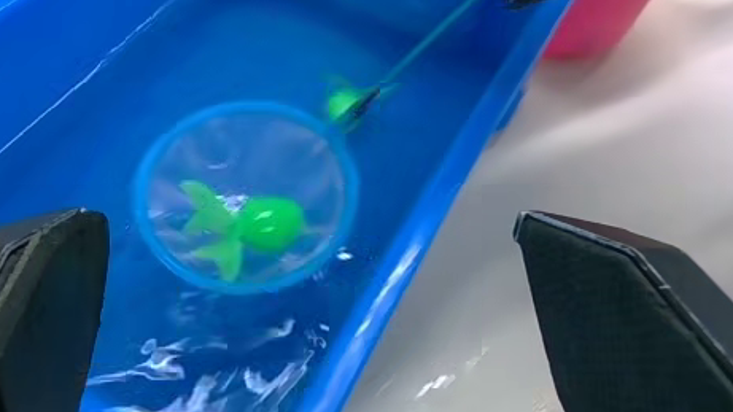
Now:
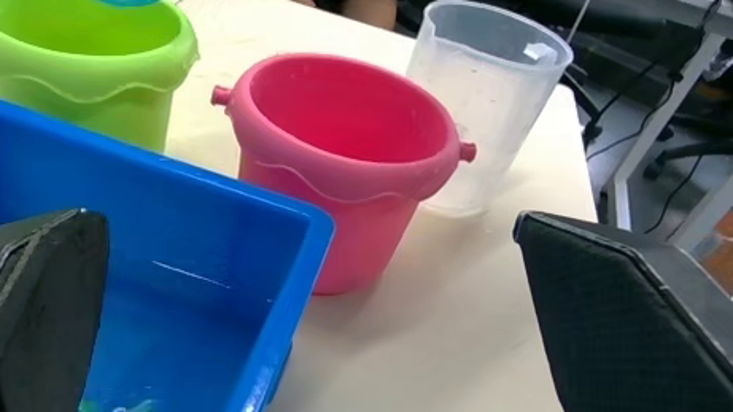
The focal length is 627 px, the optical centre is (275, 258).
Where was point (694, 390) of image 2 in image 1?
on the gripper
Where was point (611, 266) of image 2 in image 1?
on the gripper
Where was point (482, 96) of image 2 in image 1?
out of view
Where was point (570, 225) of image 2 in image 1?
on the gripper
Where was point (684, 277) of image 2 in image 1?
on the gripper
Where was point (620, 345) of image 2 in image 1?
on the gripper
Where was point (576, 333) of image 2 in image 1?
on the gripper
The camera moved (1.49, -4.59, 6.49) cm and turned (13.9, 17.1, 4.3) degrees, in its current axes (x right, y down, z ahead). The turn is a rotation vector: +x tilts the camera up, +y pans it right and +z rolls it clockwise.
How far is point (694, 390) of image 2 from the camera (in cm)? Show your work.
Same point in image 1: it moves with the camera, so can't triangulate
Depth: about 6.2 cm
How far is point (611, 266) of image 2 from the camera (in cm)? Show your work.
Same point in image 1: it moves with the camera, so can't triangulate
Depth: about 7.3 cm
